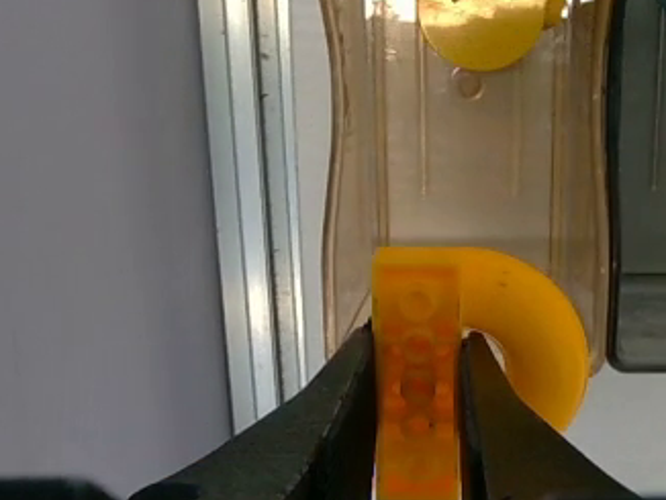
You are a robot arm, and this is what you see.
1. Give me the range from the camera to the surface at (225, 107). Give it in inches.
12.1in.
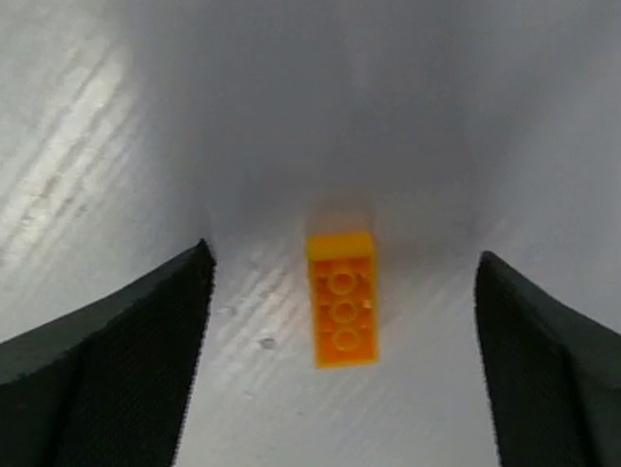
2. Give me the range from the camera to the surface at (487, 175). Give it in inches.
5.8in.
